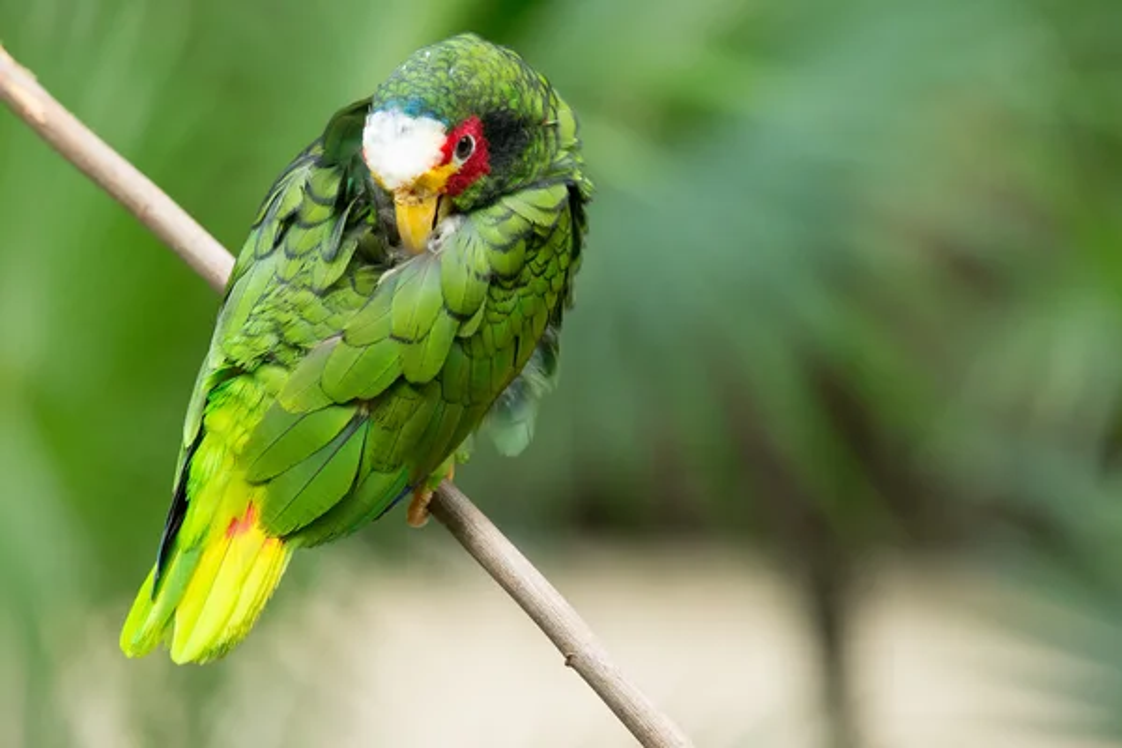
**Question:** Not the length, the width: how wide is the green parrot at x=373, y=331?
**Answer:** 11.7cm

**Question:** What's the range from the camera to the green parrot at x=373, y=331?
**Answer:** 72.6cm

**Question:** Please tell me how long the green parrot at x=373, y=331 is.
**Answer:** 23.5cm

